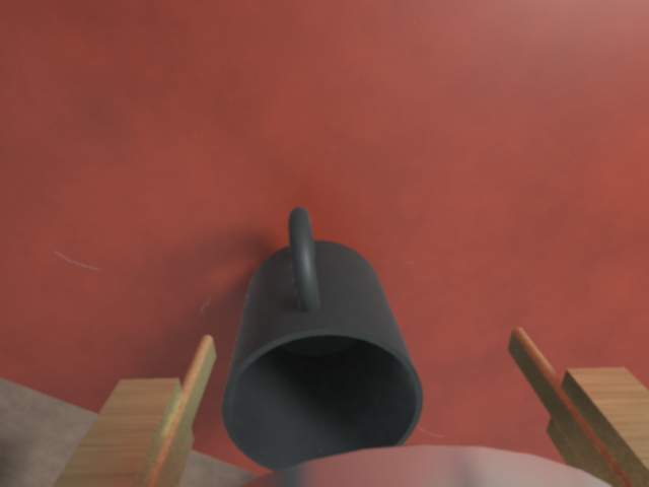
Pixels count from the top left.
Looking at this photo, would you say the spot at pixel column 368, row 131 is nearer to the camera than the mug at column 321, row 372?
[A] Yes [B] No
[A] Yes
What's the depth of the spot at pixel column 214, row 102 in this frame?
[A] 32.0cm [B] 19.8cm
[B] 19.8cm
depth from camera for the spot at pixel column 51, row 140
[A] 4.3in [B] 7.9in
[B] 7.9in
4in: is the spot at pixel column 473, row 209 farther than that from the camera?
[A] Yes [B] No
[A] Yes
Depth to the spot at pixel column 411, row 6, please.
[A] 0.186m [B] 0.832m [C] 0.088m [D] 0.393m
[A] 0.186m
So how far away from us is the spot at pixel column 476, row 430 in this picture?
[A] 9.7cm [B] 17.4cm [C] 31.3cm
[C] 31.3cm
